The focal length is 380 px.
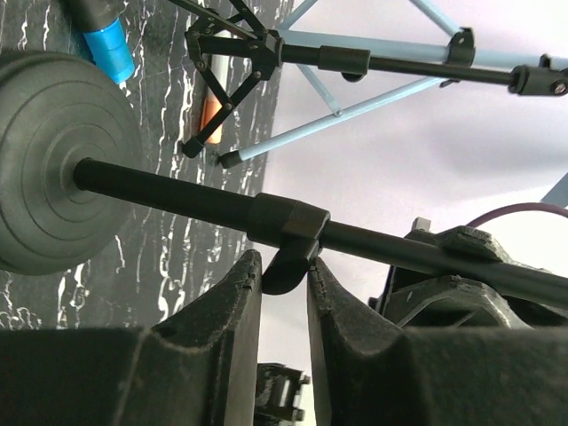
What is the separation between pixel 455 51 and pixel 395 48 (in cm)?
7.2

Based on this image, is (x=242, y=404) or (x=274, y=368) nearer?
(x=242, y=404)

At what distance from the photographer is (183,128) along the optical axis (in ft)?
1.194

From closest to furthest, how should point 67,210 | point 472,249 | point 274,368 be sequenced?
point 472,249
point 67,210
point 274,368

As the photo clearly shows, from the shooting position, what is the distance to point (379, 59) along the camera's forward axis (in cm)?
29.9

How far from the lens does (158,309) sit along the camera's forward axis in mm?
376

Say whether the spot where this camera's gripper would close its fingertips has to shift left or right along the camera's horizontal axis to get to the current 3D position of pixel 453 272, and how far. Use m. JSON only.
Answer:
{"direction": "right", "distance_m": 0.066}

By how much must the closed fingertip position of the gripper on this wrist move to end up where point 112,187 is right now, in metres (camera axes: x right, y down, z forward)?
(-0.081, -0.031, 0.033)

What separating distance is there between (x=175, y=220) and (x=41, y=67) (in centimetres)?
22.0

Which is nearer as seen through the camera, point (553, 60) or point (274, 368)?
point (553, 60)

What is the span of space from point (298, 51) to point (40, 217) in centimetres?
22.0

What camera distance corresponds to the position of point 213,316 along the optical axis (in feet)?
0.281

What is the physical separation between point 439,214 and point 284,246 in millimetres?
670

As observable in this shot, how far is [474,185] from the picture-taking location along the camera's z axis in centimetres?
73.3

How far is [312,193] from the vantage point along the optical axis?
78.9cm

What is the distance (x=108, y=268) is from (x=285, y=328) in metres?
0.584

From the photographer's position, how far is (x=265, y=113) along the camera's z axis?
669 millimetres

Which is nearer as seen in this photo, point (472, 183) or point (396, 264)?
point (396, 264)

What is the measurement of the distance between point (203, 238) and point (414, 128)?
1.619ft

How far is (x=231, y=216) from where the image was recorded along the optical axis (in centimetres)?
16.2

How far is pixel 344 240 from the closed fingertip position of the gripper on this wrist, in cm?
2.7

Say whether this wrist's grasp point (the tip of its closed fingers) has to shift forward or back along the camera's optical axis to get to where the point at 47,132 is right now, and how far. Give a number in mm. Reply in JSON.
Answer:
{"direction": "forward", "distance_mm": 26}

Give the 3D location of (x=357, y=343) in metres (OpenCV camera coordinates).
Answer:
(0.013, 0.022, 0.065)

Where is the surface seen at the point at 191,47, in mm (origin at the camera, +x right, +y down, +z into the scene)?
(-76, -136, 317)

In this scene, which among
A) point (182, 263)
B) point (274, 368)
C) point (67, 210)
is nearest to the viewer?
point (67, 210)

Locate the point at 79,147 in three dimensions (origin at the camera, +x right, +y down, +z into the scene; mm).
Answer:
(-104, -33, 195)

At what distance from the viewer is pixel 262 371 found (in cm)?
52.0
